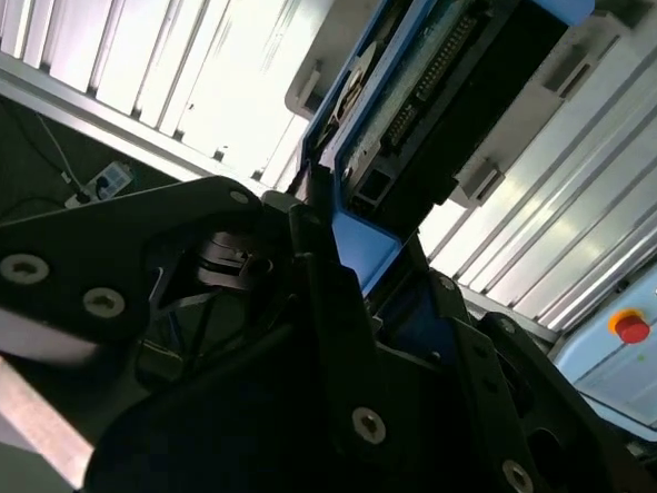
Input: So how much further back is the point at (x=644, y=375) than the point at (x=221, y=78), then?
Output: 15.0 centimetres
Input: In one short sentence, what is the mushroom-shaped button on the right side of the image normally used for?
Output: It is normally used to stop a machine quickly in an emergency.
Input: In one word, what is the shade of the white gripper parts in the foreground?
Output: Black
Input: From where this photo was taken, how far away is the spot seen at (x=439, y=97)?
Output: 10.6 centimetres
Input: Please determine whether the red round button seen at (x=631, y=327) is closer to the camera than the point at (x=420, y=29).
Output: nope
Input: What's the length of the vector from the red round button seen at (x=631, y=327) to the spot seen at (x=439, y=97)?
Output: 46.4 centimetres
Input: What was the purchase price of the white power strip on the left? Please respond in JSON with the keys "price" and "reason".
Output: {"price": null, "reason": "The price cannot be determined from the photo."}
